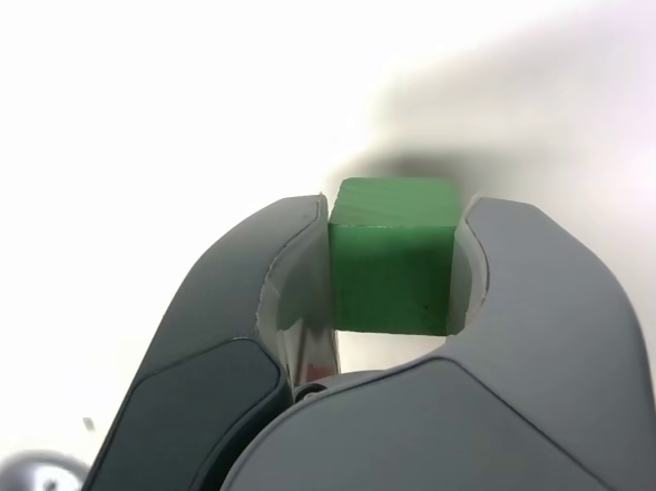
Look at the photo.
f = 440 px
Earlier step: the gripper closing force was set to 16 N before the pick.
[request] depth of the spot at 231,67
[millimetres]
[reply] 214
[request] So which is further, the spot at 43,72 or the spot at 43,411?
[reply] spot at 43,411
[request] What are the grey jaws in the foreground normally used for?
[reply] Gripping and picking up objects
[request] distance camera the green cube at 394,257
[millimetres]
[reply] 117
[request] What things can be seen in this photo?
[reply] A green block, the dark grey jaws of a gripper, a pale blurry surface and part of a shiny rounded object in the bottom left corner.
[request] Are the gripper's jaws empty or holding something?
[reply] The jaws are holding something between them.
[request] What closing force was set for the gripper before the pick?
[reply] 16 N
[request] Find the distance between the spot at 64,233 and the camera. [millimetres]
[reply] 260
